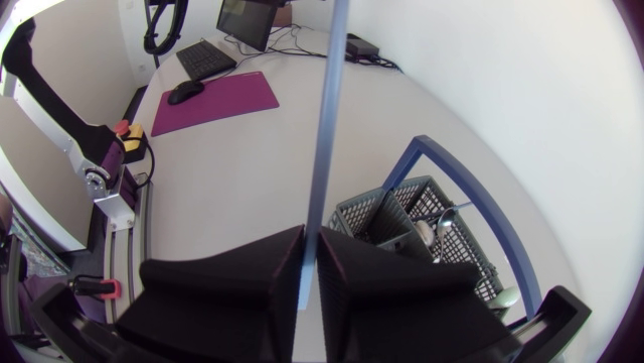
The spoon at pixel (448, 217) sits 24 centimetres from the camera.
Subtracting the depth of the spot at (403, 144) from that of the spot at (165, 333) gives -48 centimetres.
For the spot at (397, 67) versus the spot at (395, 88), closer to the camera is the spot at (395, 88).
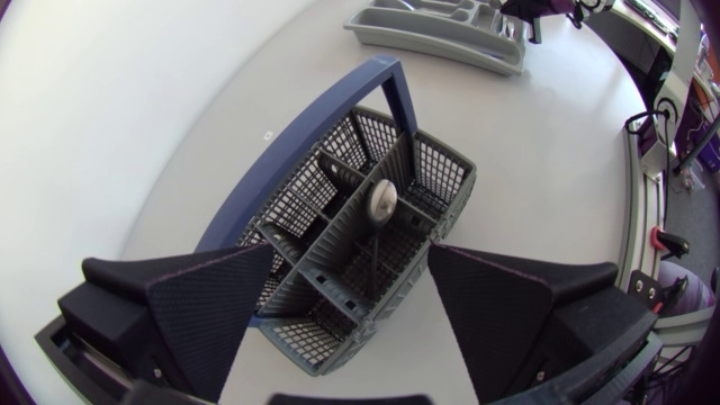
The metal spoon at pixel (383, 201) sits 22 centimetres from the camera.
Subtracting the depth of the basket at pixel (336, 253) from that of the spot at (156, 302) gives -21 centimetres.
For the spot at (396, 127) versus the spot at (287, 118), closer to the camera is the spot at (396, 127).
